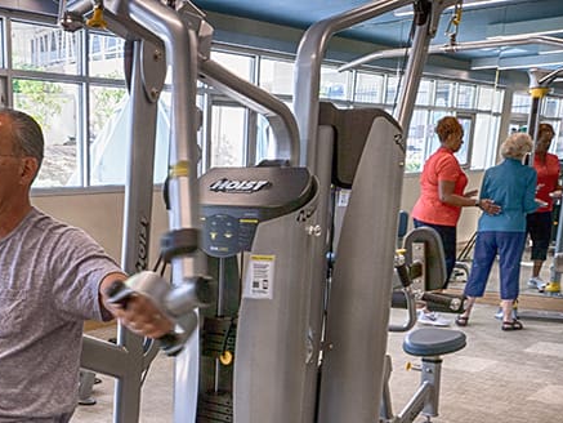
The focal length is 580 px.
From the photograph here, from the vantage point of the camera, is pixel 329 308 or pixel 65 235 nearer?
pixel 65 235

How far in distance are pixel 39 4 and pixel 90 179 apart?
1.41 metres

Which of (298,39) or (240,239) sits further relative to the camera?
(298,39)

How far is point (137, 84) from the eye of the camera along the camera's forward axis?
55.0 inches

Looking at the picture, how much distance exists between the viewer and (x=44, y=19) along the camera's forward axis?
4.05 meters

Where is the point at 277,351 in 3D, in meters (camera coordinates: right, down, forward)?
(-0.01, 0.39, 1.62)

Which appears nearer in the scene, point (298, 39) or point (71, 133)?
point (71, 133)

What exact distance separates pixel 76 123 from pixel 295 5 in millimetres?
2182

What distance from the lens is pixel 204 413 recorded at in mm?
1746

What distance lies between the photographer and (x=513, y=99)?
5246mm

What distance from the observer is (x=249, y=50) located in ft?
18.6

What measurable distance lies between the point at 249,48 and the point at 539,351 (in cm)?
358

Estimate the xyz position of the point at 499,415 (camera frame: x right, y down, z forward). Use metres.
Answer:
(1.13, 1.08, 3.22)

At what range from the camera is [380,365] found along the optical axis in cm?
189

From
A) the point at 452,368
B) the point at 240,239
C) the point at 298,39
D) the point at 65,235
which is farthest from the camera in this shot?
the point at 298,39

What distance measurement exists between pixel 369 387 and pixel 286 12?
427cm

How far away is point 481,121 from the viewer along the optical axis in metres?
5.84

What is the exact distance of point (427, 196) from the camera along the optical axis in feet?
14.0

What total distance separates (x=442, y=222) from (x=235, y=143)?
2.59 meters

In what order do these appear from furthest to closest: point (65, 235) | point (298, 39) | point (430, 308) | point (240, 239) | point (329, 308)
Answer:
point (298, 39), point (430, 308), point (329, 308), point (240, 239), point (65, 235)

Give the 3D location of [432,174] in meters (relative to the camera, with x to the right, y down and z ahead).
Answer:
(1.03, -0.25, 4.17)

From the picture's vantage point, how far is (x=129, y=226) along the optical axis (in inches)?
58.7

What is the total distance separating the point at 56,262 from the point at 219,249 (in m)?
0.48
